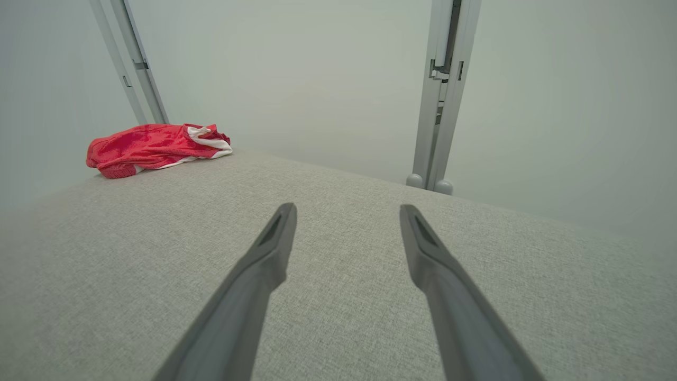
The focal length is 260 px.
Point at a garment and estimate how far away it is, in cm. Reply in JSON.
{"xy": [154, 148], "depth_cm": 44.0}
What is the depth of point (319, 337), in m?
0.183
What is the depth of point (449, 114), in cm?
56.0
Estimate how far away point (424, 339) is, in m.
0.178
